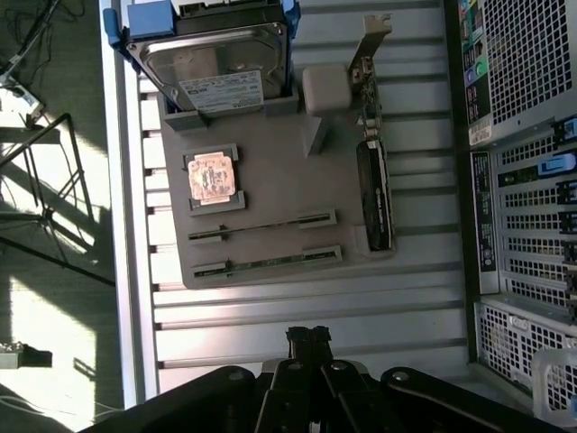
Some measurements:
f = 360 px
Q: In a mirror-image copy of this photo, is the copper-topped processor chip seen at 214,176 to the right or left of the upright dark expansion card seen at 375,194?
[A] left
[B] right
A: B
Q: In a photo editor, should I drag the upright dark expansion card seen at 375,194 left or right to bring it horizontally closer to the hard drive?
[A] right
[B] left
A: B
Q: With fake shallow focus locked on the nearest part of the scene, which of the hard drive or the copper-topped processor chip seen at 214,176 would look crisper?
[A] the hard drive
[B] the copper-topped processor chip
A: A
